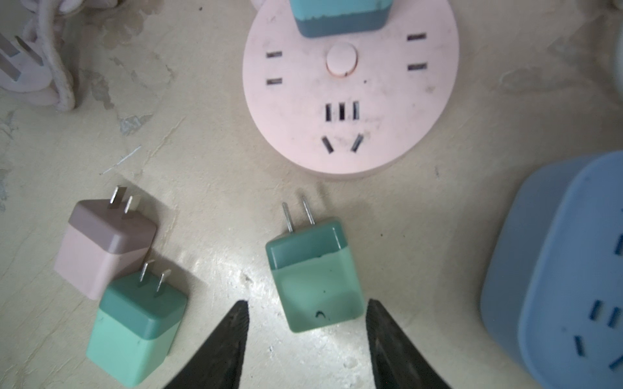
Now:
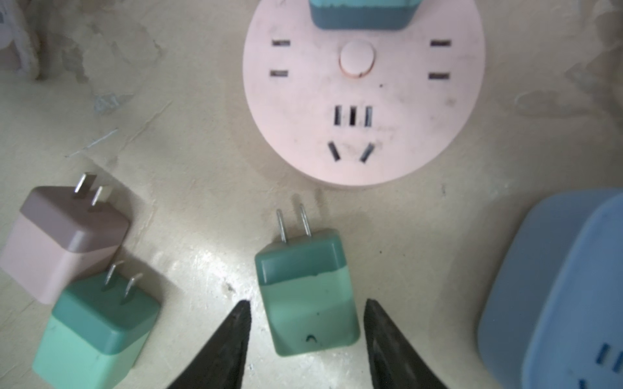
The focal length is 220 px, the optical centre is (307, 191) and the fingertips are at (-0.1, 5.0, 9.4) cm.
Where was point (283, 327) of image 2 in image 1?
[295, 305]
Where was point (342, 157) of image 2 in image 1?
[335, 149]
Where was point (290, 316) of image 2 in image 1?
[300, 295]
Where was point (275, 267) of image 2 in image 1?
[284, 252]
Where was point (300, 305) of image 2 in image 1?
[308, 284]
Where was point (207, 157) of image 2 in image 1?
[219, 163]
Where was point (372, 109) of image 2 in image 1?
[358, 103]
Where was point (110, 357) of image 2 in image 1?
[149, 341]
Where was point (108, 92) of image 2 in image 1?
[131, 115]
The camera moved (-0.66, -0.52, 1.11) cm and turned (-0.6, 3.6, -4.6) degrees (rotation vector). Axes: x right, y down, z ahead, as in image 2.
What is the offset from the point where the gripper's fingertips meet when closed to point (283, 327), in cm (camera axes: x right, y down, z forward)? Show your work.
In image 1: (295, 305)
Lens distortion: small
With the camera's turn undone = (295, 305) rotated by (0.6, -3.6, 4.6) degrees = (272, 301)
Disparity in y = 301 - 327 = -26 px
Pixels from centre = 301 - 191 = 110 px
Depth = (focal length * move down - pixels from centre * move ahead) / disparity = (220 * (-0.52) - 110 * 1.11) / (-26) = (-114.4 - 122.1) / (-26) = -236.5 / (-26) = 9.1 cm
Right of the camera ≈ -1.0 cm
Down from the camera ≈ 5.2 cm
From the fingertips = (right, down, depth) - fingertips = (-1.0, 5.2, 9.1) - (-0.1, 5.0, 9.4) = (-0.9, 0.2, -0.3) cm
Would closing now pinch that exact spot? yes
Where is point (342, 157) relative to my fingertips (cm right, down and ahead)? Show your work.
In image 1: (335, 149)
Lens distortion: small
With the camera's turn undone = (335, 149) rotated by (0.6, -3.6, 4.6) degrees = (324, 149)
Disparity in x = 324 - 342 = -18 px
Pixels from centre = 324 - 307 = 17 px
Depth = (focal length * move right - pixels from centre * move ahead) / disparity = (220 * (-0.66) - 17 * 1.11) / (-18) = (-145.2 - 18.87) / (-18) = -164.07 / (-18) = 9.1 cm
Right of the camera = (x - centre x) * depth / focal length = (342 - 307) * 9.1 / 220 = 1.4 cm
Down from the camera = (y - centre y) * depth / focal length = (157 - 191) * 9.1 / 220 = -1.4 cm
From the fingertips = (right, down, depth) - fingertips = (1.4, -1.4, 9.1) - (-0.1, 5.0, 9.4) = (1.5, -6.4, -0.3) cm
Would closing now pinch that exact spot? no
